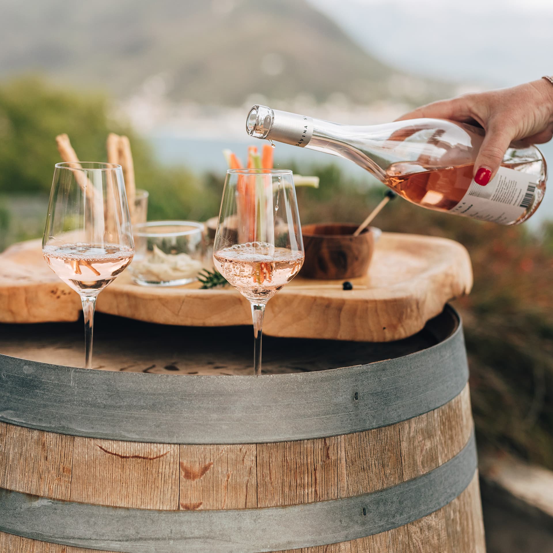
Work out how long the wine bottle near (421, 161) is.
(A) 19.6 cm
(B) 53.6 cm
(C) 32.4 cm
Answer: C
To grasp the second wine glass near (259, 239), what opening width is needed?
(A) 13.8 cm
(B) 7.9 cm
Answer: B
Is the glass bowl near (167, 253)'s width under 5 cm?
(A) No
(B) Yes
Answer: A
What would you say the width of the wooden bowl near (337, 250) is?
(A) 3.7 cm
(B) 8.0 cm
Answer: B
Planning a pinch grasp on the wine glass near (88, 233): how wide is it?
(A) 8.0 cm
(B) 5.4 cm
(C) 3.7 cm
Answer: A
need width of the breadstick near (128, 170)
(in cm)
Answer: 1.4 cm
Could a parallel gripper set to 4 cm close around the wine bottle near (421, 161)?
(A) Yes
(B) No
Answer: B
